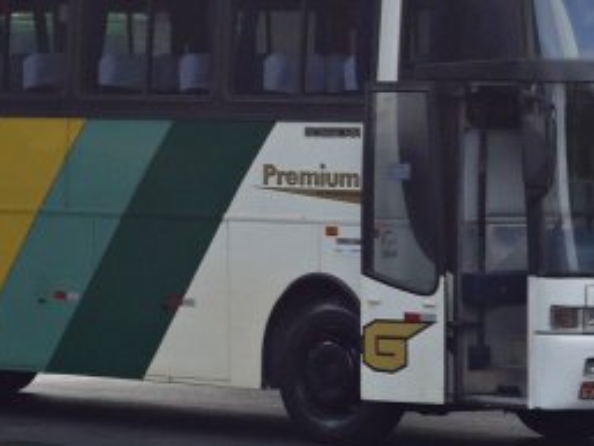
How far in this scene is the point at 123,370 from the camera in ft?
75.4

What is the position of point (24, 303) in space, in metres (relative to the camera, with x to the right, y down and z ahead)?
(-1.86, 0.55, 23.62)

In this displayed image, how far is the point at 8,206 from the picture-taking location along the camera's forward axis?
23.7m

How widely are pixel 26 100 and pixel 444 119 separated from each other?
12.3 ft

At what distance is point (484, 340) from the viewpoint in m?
20.8

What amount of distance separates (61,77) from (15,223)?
3.49ft

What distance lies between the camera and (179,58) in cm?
2272

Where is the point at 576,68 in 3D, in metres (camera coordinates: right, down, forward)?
(1.67, -0.92, 20.75)

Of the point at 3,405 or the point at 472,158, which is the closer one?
the point at 472,158

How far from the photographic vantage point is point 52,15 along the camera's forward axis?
23606 millimetres

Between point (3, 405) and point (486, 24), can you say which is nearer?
point (486, 24)

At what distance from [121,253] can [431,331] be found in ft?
9.77

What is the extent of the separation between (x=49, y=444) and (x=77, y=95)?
2.71m

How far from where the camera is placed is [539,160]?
2046 cm

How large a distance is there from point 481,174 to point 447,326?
98 cm

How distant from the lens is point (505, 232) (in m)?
20.9

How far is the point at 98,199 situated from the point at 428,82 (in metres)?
3.03

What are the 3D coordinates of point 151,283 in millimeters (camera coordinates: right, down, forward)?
(-959, 396, 22874)

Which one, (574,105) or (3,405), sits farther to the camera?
(3,405)

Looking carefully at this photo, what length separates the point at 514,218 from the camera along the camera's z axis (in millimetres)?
20882

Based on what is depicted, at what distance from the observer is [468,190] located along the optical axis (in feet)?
69.1
